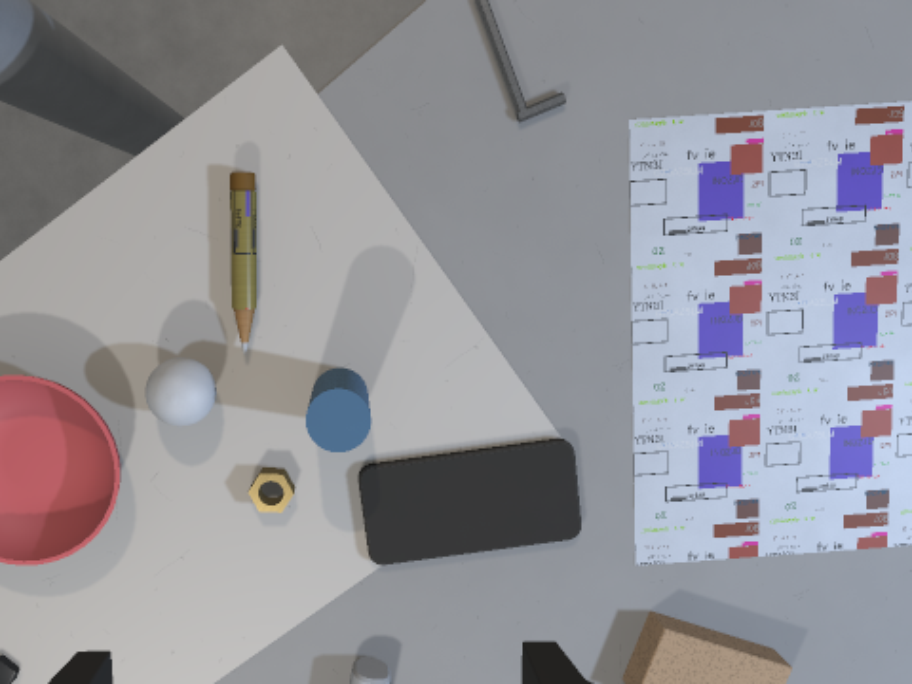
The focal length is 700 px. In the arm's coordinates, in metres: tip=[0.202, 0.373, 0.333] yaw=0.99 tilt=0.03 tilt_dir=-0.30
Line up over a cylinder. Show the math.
Cylinder: at (339, 411)
Spot straight below the gripper: (337, 415)
Error right in the image ~ 0.001 m
Error up in the image ~ 0.003 m
Image right, in the arm's axes = (cos(yaw), sin(yaw)) = (cos(0.99), sin(0.99)) = (0.549, 0.836)
Image up, in the arm's axes = (-sin(yaw), cos(yaw)) = (-0.836, 0.549)
Move = error right * image right + error up * image up = 0.001 * (0.549, 0.836) + 0.003 * (-0.836, 0.549) = (-0.002, 0.002) m
Goal = tip + move = (0.202, 0.373) + (-0.002, 0.002) = (0.200, 0.375) m
Distance to move = sqrt((-0.002)**2 + 0.002**2) = 0.003 m
Already lined up (within 0.02 m)? 0.003 < 0.02, so yes
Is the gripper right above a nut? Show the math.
Nut: at (272, 502)
Spot straight below the gripper: (337, 415)
Error right in the image ~ -0.045 m
Error up in the image ~ -0.072 m
Image right, in the arm's axes = (cos(yaw), sin(yaw)) = (cos(0.99), sin(0.99)) = (0.549, 0.836)
Image up, in the arm's axes = (-sin(yaw), cos(yaw)) = (-0.836, 0.549)
Move = error right * image right + error up * image up = -0.045 * (0.549, 0.836) + (-0.072) * (-0.836, 0.549) = (0.035, -0.077) m
Goal = tip + move = (0.202, 0.373) + (0.035, -0.077) = (0.237, 0.296) m
Distance to move = sqrt(0.035**2 + (-0.077)**2) = 0.085 m
Lined up (within 0.02 m)? 0.085 >= 0.02, so no
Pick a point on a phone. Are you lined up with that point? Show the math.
Phone: at (470, 500)
Spot straight below the gripper: (337, 415)
Error right in the image ~ 0.085 m
Error up in the image ~ -0.073 m
Image right, in the arm's axes = (cos(yaw), sin(yaw)) = (cos(0.99), sin(0.99)) = (0.549, 0.836)
Image up, in the arm's axes = (-sin(yaw), cos(yaw)) = (-0.836, 0.549)
Move = error right * image right + error up * image up = 0.085 * (0.549, 0.836) + (-0.073) * (-0.836, 0.549) = (0.108, 0.031) m
Goal = tip + move = (0.202, 0.373) + (0.108, 0.031) = (0.310, 0.404) m
Distance to move = sqrt(0.108**2 + 0.031**2) = 0.112 m
Lined up (within 0.02 m)? 0.112 >= 0.02, so no
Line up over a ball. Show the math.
Ball: at (181, 392)
Spot straight below the gripper: (337, 415)
Error right in the image ~ -0.093 m
Error up in the image ~ 0.010 m
Image right, in the arm's axes = (cos(yaw), sin(yaw)) = (cos(0.99), sin(0.99)) = (0.549, 0.836)
Image up, in the arm's axes = (-sin(yaw), cos(yaw)) = (-0.836, 0.549)
Move = error right * image right + error up * image up = -0.093 * (0.549, 0.836) + 0.010 * (-0.836, 0.549) = (-0.059, -0.072) m
Goal = tip + move = (0.202, 0.373) + (-0.059, -0.072) = (0.143, 0.301) m
Distance to move = sqrt((-0.059)**2 + (-0.072)**2) = 0.093 m
Already lined up (within 0.02 m)? 0.093 >= 0.02, so no
